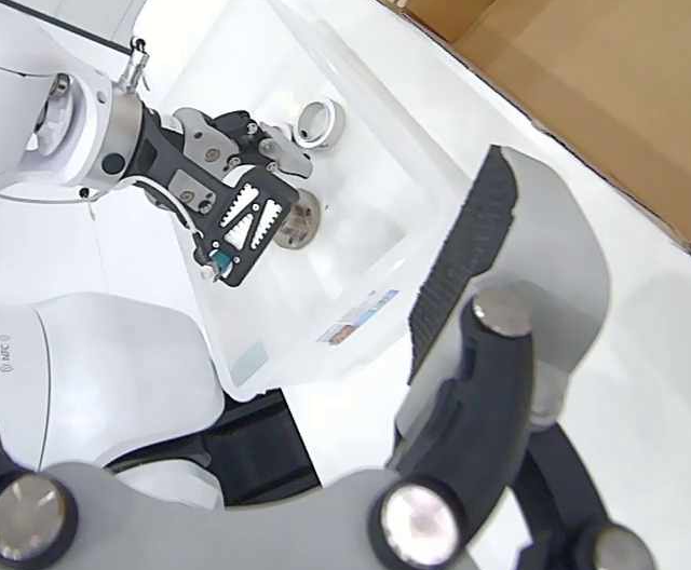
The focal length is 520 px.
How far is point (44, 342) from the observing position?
0.456 m

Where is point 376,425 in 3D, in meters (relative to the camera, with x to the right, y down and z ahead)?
(0.015, 0.098, 0.405)

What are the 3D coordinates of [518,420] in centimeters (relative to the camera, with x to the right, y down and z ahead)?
(2.1, 1.7, 7.8)

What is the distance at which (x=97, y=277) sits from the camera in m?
2.306

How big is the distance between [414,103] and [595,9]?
5.35 inches

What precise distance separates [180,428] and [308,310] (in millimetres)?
188

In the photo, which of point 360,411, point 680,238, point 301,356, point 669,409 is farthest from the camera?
point 360,411

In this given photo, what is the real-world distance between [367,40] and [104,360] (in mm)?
382

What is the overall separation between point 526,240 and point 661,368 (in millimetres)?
254

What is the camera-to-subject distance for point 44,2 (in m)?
0.827

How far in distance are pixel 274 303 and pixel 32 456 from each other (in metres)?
0.241

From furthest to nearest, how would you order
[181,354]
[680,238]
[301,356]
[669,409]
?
[181,354], [301,356], [669,409], [680,238]

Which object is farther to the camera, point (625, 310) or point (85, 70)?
point (625, 310)

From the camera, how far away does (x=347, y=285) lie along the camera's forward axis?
434mm

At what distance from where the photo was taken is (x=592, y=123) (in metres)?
0.324

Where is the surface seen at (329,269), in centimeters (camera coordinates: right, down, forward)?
(-1.9, -1.2, 44.7)

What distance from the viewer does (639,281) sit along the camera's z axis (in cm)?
31.0

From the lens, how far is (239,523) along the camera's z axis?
0.208 feet

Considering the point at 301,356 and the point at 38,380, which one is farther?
the point at 38,380

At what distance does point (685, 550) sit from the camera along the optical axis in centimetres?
29.3

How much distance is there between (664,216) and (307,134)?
28.4 cm

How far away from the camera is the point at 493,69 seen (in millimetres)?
363

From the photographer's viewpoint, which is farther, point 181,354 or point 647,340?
point 181,354
